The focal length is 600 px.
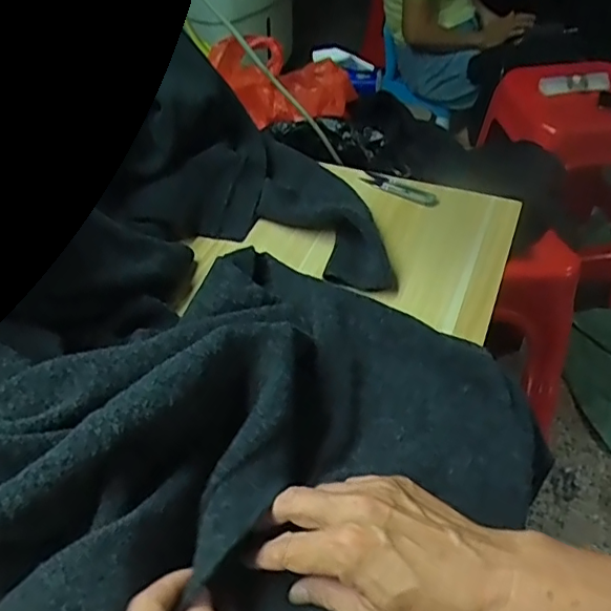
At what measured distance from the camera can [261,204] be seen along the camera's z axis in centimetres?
69.2

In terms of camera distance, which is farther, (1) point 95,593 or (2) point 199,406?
(2) point 199,406

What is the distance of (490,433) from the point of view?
1.482 feet

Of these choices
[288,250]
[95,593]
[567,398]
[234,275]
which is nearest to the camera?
[95,593]

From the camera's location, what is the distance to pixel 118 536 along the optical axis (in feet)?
1.12

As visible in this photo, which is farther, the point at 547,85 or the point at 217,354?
the point at 547,85

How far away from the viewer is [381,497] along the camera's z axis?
1.202ft

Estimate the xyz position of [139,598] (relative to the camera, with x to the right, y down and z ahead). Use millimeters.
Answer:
(-92, 162, 332)

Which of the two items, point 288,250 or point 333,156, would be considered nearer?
point 288,250

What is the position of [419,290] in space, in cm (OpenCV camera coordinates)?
(12.6, -1.7, 66.6)

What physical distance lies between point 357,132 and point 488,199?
275mm

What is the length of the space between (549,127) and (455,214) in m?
0.74

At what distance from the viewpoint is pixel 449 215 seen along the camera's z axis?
0.71 meters

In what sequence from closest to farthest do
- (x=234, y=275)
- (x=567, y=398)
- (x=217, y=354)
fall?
(x=217, y=354), (x=234, y=275), (x=567, y=398)

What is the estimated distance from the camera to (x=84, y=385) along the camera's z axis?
1.358ft

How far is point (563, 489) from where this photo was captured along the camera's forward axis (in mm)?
1202

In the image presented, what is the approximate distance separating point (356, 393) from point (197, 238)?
282mm

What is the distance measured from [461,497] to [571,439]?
0.99m

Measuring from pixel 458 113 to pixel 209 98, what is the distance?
140.9 cm

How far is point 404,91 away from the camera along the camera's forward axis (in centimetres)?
203.9

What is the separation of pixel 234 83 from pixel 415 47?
3.554 ft

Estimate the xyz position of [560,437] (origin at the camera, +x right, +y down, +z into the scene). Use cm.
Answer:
(54.2, 28.1, 127.9)

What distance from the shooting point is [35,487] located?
0.34m
